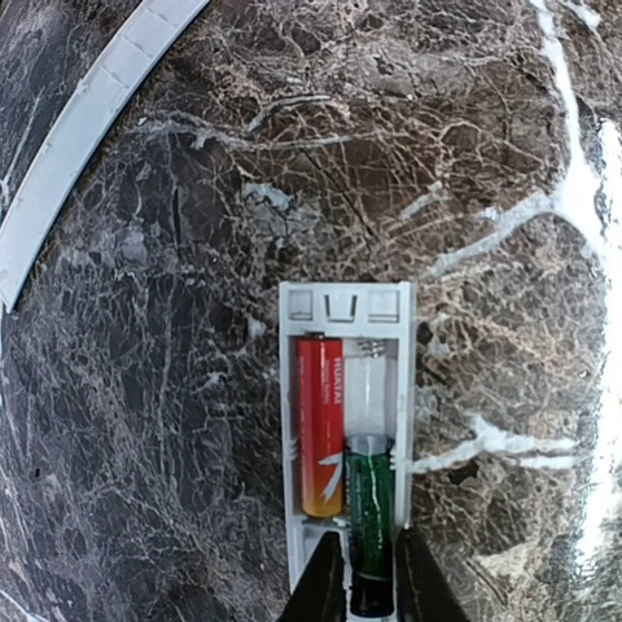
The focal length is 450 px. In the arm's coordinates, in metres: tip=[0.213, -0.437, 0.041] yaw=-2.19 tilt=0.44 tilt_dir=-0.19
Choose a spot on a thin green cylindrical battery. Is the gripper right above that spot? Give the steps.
Thin green cylindrical battery: pixel (367, 459)
Spot straight below the gripper: (388, 502)
Error right in the picture ~ 0.000 m
Error up in the picture ~ 0.023 m
Picture right, in the arm's axes = (cos(yaw), sin(yaw)) = (cos(-2.19), sin(-2.19)) = (-0.580, -0.814)
Picture up, in the arm's axes = (-sin(yaw), cos(yaw)) = (0.814, -0.580)
Move = error right * picture right + error up * picture up = 0.000 * (-0.580, -0.814) + 0.023 * (0.814, -0.580) = (0.019, -0.013) m
Goal = tip + move = (0.213, -0.437) + (0.019, -0.013) = (0.232, -0.450) m
Length of the move = sqrt(0.019**2 + (-0.013)**2) = 0.023 m
Lined up (within 0.02 m)? 0.023 >= 0.02, so no
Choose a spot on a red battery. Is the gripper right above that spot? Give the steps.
Red battery: pixel (318, 355)
Spot straight below the gripper: (388, 502)
Error right in the picture ~ -0.012 m
Error up in the picture ~ 0.044 m
Picture right, in the arm's axes = (cos(yaw), sin(yaw)) = (cos(-2.19), sin(-2.19)) = (-0.580, -0.814)
Picture up, in the arm's axes = (-sin(yaw), cos(yaw)) = (0.814, -0.580)
Move = error right * picture right + error up * picture up = -0.012 * (-0.580, -0.814) + 0.044 * (0.814, -0.580) = (0.043, -0.016) m
Goal = tip + move = (0.213, -0.437) + (0.043, -0.016) = (0.256, -0.453) m
Length of the move = sqrt(0.043**2 + (-0.016)**2) = 0.046 m
Lined up (within 0.02 m)? 0.046 >= 0.02, so no
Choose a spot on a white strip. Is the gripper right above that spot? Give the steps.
White strip: pixel (148, 33)
Spot straight below the gripper: (388, 502)
Error right in the picture ~ -0.081 m
Error up in the picture ~ 0.155 m
Picture right, in the arm's axes = (cos(yaw), sin(yaw)) = (cos(-2.19), sin(-2.19)) = (-0.580, -0.814)
Picture up, in the arm's axes = (-sin(yaw), cos(yaw)) = (0.814, -0.580)
Move = error right * picture right + error up * picture up = -0.081 * (-0.580, -0.814) + 0.155 * (0.814, -0.580) = (0.173, -0.024) m
Goal = tip + move = (0.213, -0.437) + (0.173, -0.024) = (0.386, -0.461) m
Length of the move = sqrt(0.173**2 + (-0.024)**2) = 0.175 m
Lined up (within 0.02 m)? 0.175 >= 0.02, so no
